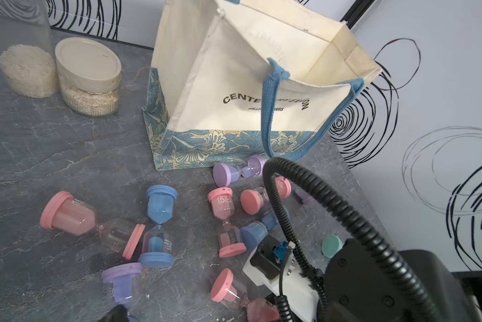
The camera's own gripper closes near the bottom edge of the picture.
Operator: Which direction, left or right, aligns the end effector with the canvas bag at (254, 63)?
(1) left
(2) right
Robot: 2
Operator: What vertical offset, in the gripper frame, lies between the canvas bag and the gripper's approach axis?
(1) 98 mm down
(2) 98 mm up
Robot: 2
